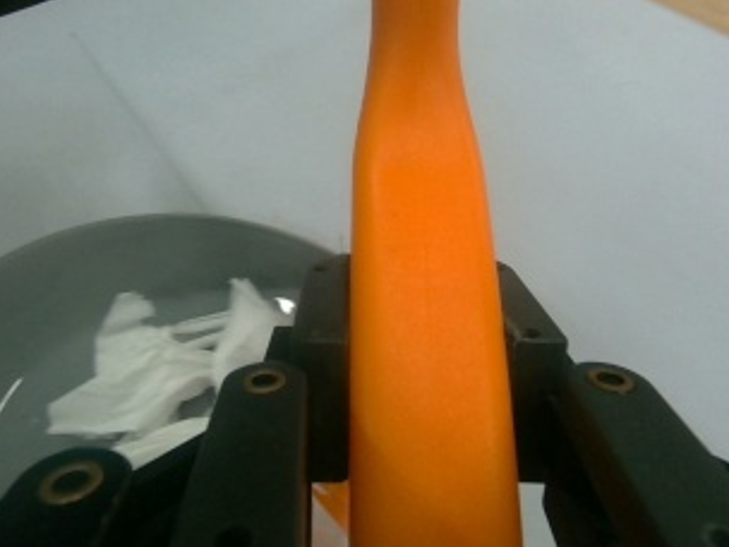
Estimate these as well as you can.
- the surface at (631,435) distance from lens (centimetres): 6.1
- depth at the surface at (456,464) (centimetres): 6.9
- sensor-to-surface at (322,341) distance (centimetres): 7.8
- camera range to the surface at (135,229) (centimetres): 23.1
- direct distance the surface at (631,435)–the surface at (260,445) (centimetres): 4.3
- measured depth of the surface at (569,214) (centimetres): 23.4
